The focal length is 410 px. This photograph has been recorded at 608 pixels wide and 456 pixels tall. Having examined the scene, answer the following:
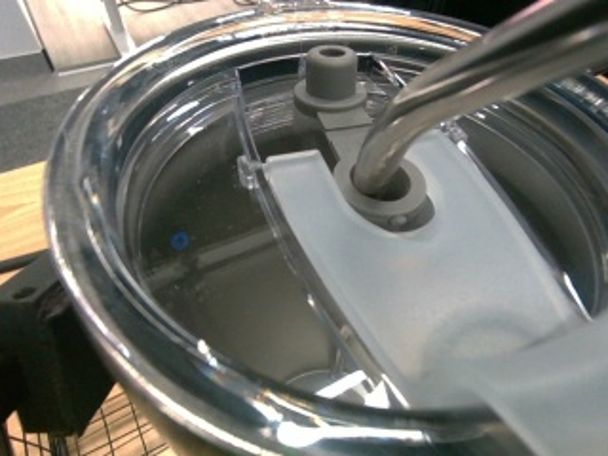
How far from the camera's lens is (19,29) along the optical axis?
1.365m

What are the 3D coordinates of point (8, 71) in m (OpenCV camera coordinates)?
(-0.969, -0.516, 1.402)

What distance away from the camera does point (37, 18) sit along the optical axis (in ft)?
5.480

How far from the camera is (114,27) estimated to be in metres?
1.530

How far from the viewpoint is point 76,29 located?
64.38 inches

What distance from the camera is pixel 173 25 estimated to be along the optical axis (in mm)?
1722

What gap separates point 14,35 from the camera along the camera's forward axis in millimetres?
1366

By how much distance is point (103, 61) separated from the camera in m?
1.513

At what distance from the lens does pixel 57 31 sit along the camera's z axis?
162.0 centimetres

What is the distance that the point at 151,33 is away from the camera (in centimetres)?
166.5
